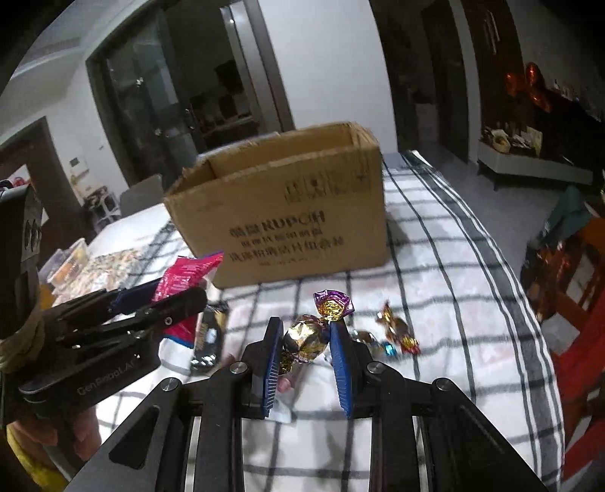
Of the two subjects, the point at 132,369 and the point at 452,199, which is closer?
the point at 132,369

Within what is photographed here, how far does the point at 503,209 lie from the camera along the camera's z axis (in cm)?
136.1

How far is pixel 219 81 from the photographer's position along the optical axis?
2.634 metres

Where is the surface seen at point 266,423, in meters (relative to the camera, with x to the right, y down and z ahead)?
(-0.035, 0.145, 0.170)

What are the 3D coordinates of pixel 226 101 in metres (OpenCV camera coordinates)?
(-1.289, -2.584, 2.988)

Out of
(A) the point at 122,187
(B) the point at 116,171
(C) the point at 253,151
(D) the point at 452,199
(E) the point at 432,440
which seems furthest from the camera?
(A) the point at 122,187

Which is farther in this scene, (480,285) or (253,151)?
(253,151)

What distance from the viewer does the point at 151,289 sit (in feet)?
0.512

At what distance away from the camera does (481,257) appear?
0.244m

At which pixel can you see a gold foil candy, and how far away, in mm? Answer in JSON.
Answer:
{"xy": [306, 339], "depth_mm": 114}

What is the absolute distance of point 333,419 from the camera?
0.537 ft

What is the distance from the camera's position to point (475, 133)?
1.687m

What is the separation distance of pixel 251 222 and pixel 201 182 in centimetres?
13.8

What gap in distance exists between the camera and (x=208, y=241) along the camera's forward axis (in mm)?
254

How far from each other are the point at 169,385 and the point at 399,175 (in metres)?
0.529

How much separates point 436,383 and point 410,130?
11.868ft

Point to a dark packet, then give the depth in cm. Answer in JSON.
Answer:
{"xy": [210, 333], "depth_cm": 25.0}

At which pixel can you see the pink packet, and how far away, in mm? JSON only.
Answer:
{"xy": [189, 273], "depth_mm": 161}

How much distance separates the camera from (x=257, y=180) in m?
0.203

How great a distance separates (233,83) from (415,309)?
3949 millimetres
